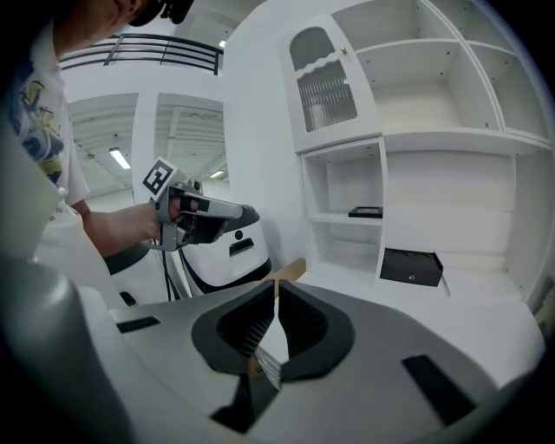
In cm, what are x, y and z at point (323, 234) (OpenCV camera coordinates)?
(21.2, 7.0, 59.9)

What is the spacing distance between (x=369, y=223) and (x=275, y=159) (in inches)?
29.86

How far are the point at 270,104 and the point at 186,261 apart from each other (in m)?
1.216

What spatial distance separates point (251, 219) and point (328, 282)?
21.71 inches

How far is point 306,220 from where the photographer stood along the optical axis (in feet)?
1.660

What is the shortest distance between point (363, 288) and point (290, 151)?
32.59 inches

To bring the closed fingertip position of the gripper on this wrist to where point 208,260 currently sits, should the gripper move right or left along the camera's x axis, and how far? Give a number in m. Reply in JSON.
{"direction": "left", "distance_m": 0.356}

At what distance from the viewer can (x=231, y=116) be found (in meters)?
1.175

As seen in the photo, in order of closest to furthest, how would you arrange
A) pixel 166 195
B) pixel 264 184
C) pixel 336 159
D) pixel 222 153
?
pixel 166 195
pixel 336 159
pixel 264 184
pixel 222 153

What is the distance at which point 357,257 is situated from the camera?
23.05 inches

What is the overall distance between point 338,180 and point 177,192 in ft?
2.107

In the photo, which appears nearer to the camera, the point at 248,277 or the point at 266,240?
the point at 248,277

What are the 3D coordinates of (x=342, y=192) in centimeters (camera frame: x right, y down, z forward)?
(31.6, -13.3, 60.5)

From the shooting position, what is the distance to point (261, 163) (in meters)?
1.004

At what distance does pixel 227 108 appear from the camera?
3.967ft

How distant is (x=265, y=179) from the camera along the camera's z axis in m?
1.008

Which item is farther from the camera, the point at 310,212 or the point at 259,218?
the point at 259,218

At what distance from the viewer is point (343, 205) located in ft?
2.010

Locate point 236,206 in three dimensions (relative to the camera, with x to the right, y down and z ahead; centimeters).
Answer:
(-6.9, -2.1, 21.0)

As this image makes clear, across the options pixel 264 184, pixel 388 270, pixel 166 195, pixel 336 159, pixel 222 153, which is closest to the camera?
pixel 166 195

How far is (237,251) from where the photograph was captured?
0.707m

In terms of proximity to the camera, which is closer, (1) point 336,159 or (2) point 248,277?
(1) point 336,159

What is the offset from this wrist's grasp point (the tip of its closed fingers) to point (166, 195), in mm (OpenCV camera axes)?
(-165, -90, 59)

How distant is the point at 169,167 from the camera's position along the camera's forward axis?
17.2 cm

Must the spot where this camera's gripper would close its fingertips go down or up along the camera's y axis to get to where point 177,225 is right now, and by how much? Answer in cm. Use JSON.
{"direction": "up", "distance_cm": 4.2}

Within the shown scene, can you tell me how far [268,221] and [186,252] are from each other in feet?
2.124

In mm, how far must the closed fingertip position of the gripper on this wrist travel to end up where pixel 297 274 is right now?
634
